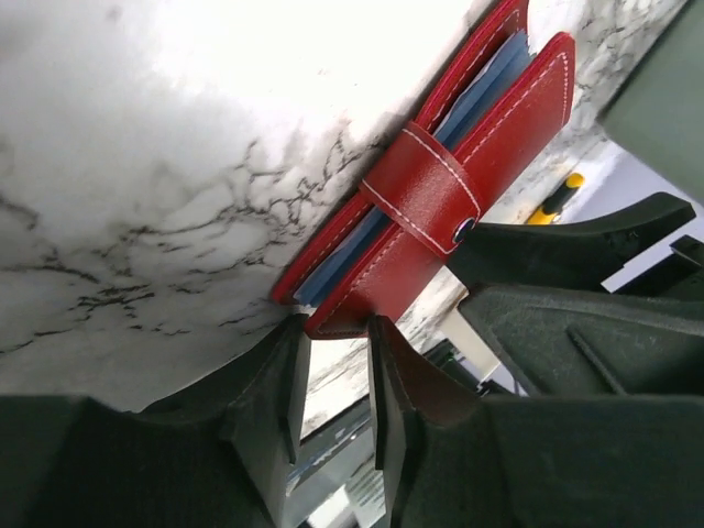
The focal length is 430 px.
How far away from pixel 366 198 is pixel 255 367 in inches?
2.04

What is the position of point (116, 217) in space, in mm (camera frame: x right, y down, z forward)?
(-38, -8, 69)

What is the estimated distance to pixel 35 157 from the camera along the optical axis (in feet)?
0.177

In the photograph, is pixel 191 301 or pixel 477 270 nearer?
pixel 191 301

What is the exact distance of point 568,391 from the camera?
5.77 inches

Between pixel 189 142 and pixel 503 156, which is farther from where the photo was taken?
pixel 503 156

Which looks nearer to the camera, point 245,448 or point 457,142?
point 245,448

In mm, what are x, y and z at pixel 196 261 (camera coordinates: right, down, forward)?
(-33, -2, 90)

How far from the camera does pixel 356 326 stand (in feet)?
0.466

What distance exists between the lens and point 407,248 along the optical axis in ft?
0.411

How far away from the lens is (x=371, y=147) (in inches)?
4.36

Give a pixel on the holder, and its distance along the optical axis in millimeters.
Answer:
(424, 202), 112 millimeters

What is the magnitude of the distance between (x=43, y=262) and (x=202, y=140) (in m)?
0.031

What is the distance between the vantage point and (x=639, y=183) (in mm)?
685

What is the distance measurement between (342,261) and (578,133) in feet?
0.793

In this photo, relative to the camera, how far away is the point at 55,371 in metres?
0.082

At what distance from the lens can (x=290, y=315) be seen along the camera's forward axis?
5.55 inches

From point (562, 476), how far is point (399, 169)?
0.292ft
